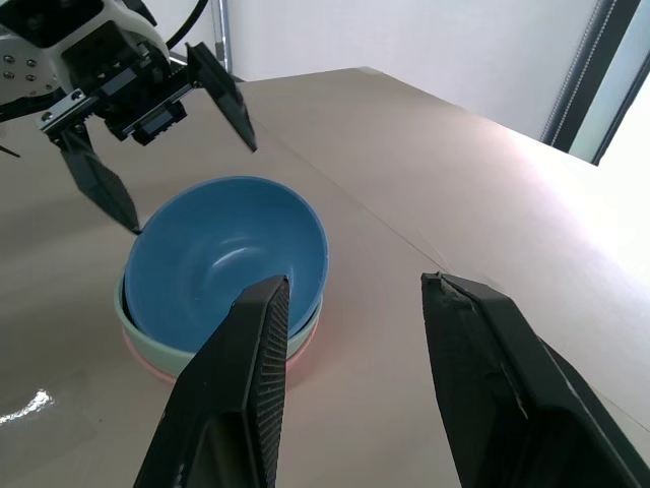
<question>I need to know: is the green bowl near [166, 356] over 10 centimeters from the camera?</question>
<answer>Yes.</answer>
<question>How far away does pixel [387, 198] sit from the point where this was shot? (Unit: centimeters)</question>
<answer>48.9 centimeters.</answer>
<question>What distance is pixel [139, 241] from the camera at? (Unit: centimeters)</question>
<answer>25.9 centimeters.</answer>
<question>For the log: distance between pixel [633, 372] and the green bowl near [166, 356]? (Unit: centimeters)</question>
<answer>35.1 centimeters.</answer>
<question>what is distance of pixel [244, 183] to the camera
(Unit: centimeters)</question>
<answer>29.1 centimeters.</answer>
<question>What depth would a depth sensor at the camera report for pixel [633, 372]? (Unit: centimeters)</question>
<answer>31.6 centimeters.</answer>
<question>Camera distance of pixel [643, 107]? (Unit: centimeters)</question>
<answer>85.5 centimeters.</answer>
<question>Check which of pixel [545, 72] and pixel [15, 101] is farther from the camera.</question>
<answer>Pixel [545, 72].</answer>
